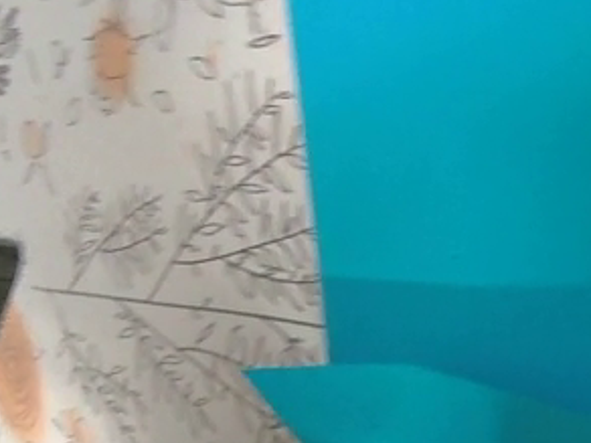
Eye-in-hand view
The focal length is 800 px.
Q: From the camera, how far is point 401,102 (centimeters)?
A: 11.2
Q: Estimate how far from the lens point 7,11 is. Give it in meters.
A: 0.216
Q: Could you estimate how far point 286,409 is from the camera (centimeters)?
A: 13.7
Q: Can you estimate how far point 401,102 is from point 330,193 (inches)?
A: 0.9
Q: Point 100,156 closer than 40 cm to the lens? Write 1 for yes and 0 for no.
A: 1
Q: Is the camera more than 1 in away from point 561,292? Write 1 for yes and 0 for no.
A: 1
